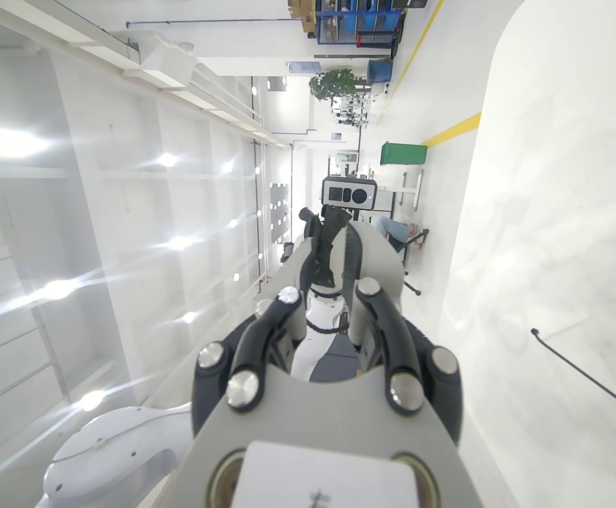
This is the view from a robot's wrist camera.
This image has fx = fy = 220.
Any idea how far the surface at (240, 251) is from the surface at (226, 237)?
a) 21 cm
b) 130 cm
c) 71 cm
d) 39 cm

c)

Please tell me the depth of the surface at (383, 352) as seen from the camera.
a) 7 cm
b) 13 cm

a)

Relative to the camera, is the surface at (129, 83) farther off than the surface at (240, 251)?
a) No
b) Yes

a)

